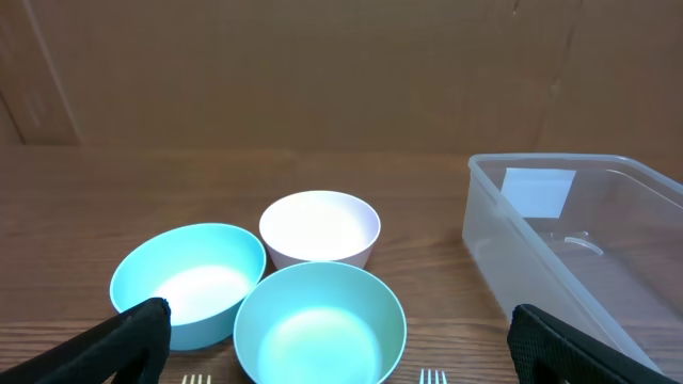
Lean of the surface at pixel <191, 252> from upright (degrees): 20
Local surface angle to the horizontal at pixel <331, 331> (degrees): 4
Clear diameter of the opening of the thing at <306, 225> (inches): 4.5
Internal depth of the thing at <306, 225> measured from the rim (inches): 1.8
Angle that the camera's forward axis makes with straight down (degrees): 60
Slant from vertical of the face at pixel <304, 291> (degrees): 18
